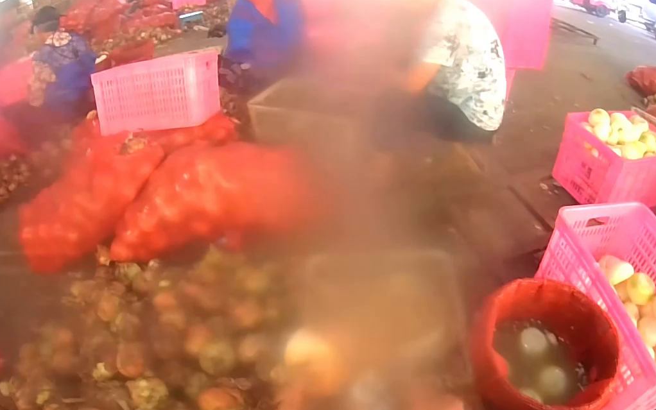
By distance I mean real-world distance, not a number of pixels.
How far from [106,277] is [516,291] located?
1223 millimetres

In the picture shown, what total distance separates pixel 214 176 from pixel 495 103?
39.93 inches

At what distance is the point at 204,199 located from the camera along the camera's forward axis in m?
1.245

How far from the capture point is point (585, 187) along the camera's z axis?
1.224m

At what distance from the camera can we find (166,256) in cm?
125.8

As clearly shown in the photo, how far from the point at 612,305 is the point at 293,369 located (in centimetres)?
67.6

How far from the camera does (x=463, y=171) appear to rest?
1.509m

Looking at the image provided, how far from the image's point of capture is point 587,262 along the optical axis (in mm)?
736

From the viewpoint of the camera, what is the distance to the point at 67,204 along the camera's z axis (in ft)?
3.897

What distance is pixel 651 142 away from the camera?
3.497 ft

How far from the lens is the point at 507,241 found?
1.251 metres

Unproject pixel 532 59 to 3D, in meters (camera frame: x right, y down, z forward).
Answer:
(1.369, -1.019, 2.303)

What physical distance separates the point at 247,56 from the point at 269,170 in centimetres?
82.2

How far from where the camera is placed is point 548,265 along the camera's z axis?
906 mm

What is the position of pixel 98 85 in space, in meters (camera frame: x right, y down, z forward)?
(-0.990, -0.536, 1.449)

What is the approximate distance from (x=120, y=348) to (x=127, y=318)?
0.122m

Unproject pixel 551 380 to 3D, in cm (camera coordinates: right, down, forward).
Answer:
(47.6, 36.6, 68.1)

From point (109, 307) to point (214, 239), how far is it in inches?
18.17
